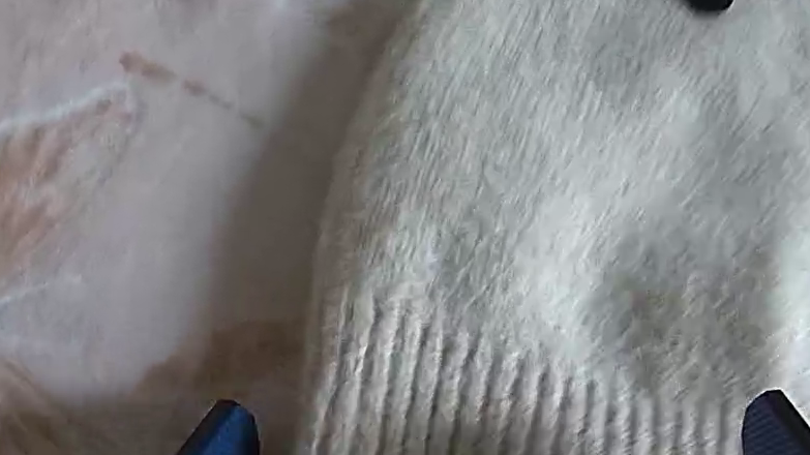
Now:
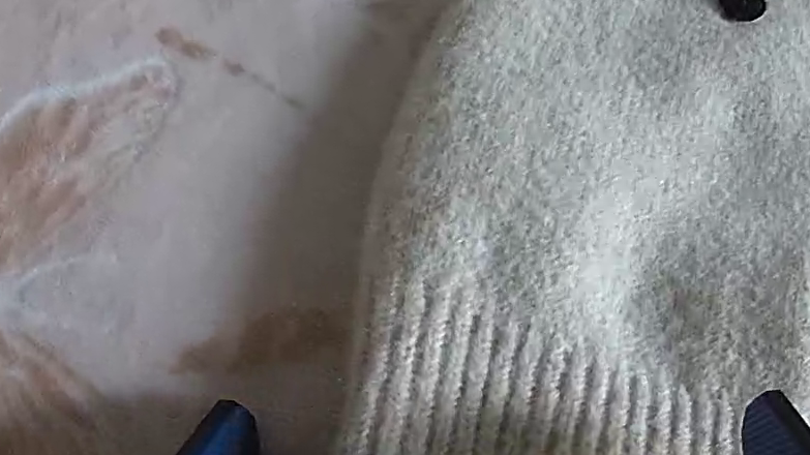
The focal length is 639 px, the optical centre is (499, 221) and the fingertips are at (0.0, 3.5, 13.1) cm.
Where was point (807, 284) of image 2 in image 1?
[775, 281]
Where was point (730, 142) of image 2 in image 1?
[694, 139]
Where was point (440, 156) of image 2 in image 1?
[390, 168]
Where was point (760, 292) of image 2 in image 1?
[725, 290]
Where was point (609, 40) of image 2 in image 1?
[567, 43]
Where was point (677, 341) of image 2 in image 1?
[636, 344]
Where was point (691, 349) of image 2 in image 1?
[651, 352]
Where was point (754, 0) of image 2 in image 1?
out of view
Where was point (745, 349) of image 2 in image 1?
[708, 349]
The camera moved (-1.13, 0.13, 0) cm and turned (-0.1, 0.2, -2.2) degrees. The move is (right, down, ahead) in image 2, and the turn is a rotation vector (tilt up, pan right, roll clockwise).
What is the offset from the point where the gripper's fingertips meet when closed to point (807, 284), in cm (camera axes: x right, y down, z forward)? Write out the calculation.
Match in image 1: (775, 281)
Lens distortion: too large to triangulate
Depth by eye ≈ 15.1 cm
Right of the camera ≈ 8.0 cm
Down from the camera ≈ 1.6 cm
From the fingertips = (right, down, depth) - fingertips = (8.0, 1.6, 15.1) - (0.0, 3.5, 13.1) = (8.0, -1.9, 2.0) cm
Between the fingers? no
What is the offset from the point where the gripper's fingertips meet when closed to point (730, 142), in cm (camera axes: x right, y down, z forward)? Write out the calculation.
Match in image 1: (694, 139)
Lens distortion: too large to triangulate
Depth by eye ≈ 17.3 cm
Right of the camera ≈ 6.6 cm
Down from the camera ≈ -2.3 cm
From the fingertips = (right, down, depth) - fingertips = (6.6, -2.3, 17.3) - (0.0, 3.5, 13.1) = (6.6, -5.8, 4.2) cm
Between the fingers? no
